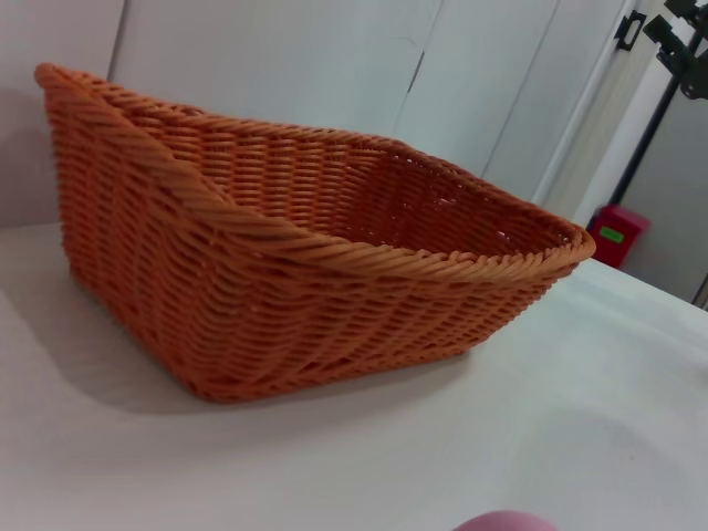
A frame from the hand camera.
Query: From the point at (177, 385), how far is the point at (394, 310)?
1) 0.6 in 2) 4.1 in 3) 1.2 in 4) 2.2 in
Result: 2
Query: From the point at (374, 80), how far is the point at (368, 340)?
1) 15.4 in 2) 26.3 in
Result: 1
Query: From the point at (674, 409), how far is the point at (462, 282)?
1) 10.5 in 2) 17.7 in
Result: 1
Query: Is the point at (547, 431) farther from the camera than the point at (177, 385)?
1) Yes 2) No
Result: 1
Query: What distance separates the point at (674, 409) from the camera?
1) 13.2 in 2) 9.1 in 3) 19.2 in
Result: 3
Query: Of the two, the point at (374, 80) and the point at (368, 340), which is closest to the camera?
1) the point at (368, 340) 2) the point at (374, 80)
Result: 1
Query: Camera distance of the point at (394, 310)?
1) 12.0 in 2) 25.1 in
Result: 1
